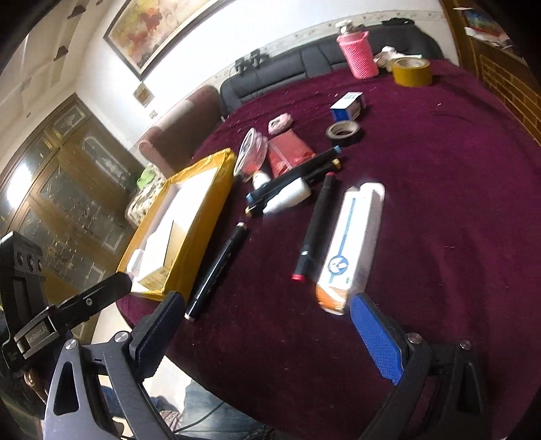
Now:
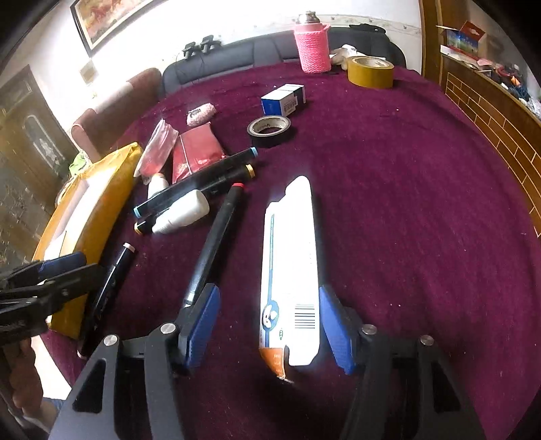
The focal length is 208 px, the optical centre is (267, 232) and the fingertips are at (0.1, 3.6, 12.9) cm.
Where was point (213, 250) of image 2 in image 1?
[320, 222]
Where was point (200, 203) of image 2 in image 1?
[304, 188]
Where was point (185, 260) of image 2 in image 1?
[295, 231]
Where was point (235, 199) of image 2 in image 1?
[331, 184]
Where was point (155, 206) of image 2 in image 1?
[265, 193]
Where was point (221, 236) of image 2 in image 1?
[324, 211]
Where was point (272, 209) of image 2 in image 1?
[353, 194]
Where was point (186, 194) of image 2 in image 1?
[292, 182]
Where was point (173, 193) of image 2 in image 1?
[280, 182]
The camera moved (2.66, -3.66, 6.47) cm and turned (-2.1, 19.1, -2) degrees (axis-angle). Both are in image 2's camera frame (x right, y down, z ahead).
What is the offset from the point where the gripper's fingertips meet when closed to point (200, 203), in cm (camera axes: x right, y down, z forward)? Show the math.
Same point in image 1: (304, 188)
Lens distortion: too large to triangulate
Depth by eye ~ 18.0 cm
Right of the camera ~ -6.0 cm
Down from the camera ~ -2.6 cm
From the fingertips = (right, down, depth) - fingertips = (-6.0, -2.6, 18.0) - (0.1, 3.6, 12.9) = (-6.1, -6.2, 5.1) cm
Between the fingers? no
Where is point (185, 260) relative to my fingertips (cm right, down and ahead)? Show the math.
Same point in image 1: (295, 231)
Lens distortion: too large to triangulate
Depth by eye ~ 17.5 cm
Right of the camera ~ -7.3 cm
Down from the camera ~ 2.5 cm
From the fingertips = (right, down, depth) - fingertips = (-7.3, 2.5, 17.5) - (0.1, 3.6, 12.9) = (-7.4, -1.1, 4.6) cm
Between the fingers? no
